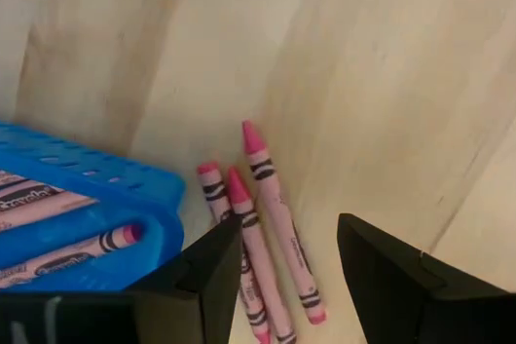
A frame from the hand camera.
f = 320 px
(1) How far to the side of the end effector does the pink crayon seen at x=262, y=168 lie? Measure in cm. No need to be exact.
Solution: left 1 centimetre
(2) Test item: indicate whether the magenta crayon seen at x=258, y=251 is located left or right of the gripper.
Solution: left
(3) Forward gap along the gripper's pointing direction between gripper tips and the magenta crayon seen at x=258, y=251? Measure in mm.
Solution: ~14 millimetres
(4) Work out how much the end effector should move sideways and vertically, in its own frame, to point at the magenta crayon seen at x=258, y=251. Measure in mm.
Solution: left 13 millimetres; down 22 millimetres
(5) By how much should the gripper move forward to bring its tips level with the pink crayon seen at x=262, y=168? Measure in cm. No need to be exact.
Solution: ~2 centimetres
